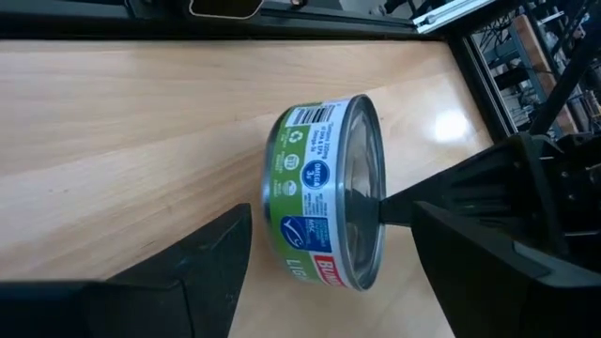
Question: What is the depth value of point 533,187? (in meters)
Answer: 0.143 m

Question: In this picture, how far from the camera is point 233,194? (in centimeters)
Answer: 14.9 cm

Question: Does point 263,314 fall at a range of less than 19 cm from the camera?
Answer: yes

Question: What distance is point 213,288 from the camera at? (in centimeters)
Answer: 7.3 cm

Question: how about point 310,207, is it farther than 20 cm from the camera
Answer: no

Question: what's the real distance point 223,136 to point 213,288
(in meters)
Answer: 0.096 m

